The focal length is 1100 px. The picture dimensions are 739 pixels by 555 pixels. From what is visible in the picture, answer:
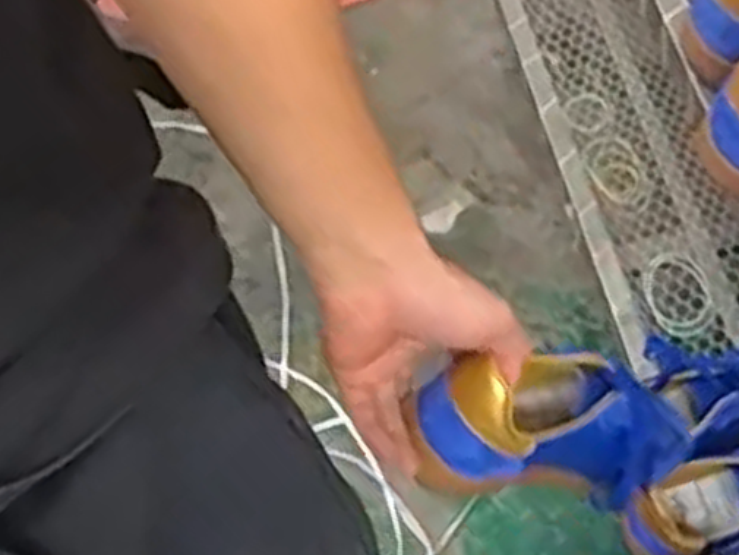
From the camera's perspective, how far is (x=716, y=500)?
2.895 feet

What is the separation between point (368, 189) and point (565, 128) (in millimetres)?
644

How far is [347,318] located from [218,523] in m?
0.209

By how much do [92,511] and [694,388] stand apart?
641 mm

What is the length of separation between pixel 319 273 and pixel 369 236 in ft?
0.114

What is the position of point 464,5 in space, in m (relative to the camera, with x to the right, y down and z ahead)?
(0.120, -0.338, 1.365)

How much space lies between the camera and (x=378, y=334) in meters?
0.556

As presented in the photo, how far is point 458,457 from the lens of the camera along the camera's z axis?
61.9 centimetres

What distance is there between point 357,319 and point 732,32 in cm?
27.9

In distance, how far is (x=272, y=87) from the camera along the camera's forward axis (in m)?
0.463

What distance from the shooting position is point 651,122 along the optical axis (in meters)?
1.104

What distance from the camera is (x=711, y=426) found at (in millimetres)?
845

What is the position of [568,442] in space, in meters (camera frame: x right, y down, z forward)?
(0.123, 0.102, 0.665)

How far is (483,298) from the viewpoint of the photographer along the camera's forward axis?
1.824 feet

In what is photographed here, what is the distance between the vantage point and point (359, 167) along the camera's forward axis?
0.499 metres

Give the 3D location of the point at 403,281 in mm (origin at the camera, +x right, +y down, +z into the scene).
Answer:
(17, 2, 532)

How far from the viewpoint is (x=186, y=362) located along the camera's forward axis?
0.351 meters
